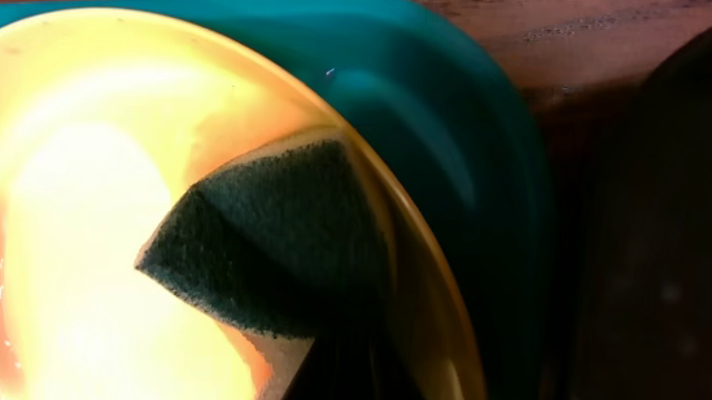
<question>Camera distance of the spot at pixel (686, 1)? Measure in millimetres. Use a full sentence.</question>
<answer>Relative to the camera, the spot at pixel (686, 1) sits at a depth of 78 mm.</answer>
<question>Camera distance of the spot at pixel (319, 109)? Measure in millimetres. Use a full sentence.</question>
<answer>Relative to the camera, the spot at pixel (319, 109) sits at a depth of 94 mm.</answer>
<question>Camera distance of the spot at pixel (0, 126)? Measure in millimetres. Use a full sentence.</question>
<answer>Relative to the camera, the spot at pixel (0, 126) sits at a depth of 121 mm.</answer>
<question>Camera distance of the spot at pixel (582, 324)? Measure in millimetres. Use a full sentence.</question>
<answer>Relative to the camera, the spot at pixel (582, 324) sits at a depth of 89 mm.</answer>
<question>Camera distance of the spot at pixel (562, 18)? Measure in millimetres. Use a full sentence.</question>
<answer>Relative to the camera, the spot at pixel (562, 18) sits at a depth of 84 mm.</answer>
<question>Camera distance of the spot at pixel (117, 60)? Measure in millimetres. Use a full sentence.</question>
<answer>Relative to the camera, the spot at pixel (117, 60) sits at a depth of 107 mm.</answer>
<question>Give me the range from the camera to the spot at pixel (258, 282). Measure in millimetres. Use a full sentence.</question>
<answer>The camera depth at the spot at pixel (258, 282) is 91 mm.</answer>
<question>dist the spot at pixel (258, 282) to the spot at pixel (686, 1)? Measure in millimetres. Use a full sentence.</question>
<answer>The spot at pixel (686, 1) lies at a distance from the spot at pixel (258, 282) of about 100 mm.</answer>
